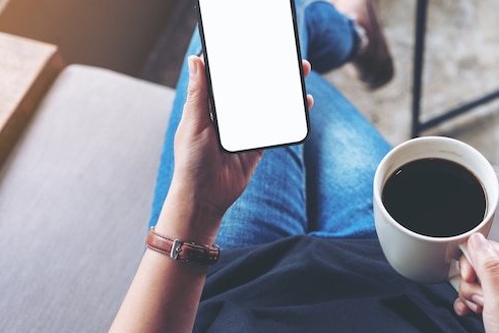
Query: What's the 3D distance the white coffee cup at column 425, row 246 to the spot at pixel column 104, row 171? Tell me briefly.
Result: Somewhere around 40.6 centimetres.
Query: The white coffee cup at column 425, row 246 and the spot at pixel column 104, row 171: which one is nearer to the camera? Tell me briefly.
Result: It's the white coffee cup at column 425, row 246.
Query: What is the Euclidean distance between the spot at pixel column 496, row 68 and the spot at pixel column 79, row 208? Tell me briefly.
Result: Roughly 78.3 centimetres.
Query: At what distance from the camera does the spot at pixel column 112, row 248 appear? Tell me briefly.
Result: Somewhere near 97.2 centimetres.
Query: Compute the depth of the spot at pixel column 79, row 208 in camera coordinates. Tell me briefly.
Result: Around 99.1 centimetres.
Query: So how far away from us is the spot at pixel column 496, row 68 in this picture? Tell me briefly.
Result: The camera is 152.9 centimetres from the spot at pixel column 496, row 68.
